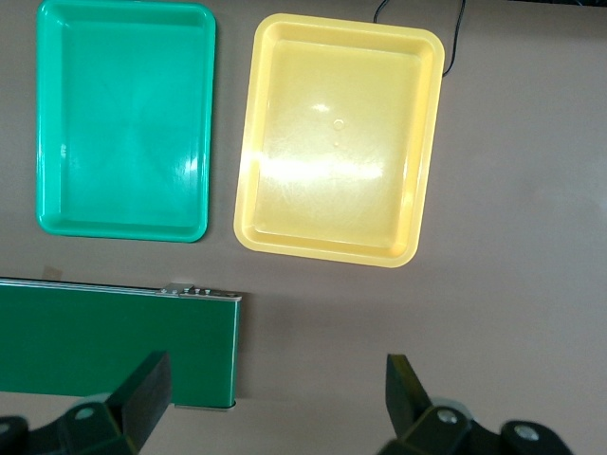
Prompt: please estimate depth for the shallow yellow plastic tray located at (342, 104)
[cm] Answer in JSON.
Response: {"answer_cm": 53.8}

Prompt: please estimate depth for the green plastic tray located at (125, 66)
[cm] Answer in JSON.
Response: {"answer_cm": 53.9}

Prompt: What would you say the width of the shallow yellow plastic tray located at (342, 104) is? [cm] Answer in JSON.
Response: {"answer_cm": 26.1}

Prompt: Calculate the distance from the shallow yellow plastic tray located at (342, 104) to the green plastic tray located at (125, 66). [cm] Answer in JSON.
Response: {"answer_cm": 32.7}

